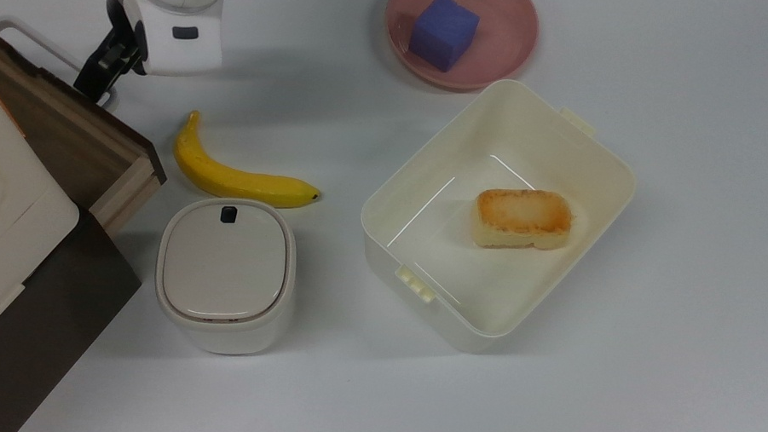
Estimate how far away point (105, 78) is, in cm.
69.3
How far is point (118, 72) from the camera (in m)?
0.733
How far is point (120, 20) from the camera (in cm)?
66.6
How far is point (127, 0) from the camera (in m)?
0.615
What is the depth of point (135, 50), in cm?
72.5
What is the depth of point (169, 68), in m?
0.619
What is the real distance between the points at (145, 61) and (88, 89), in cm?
13.4
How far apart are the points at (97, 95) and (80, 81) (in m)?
0.020
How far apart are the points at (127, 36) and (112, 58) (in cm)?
3.0
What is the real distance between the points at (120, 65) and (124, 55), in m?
0.036
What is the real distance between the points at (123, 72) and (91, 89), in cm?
3.4
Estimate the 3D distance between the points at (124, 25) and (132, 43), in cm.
2.5
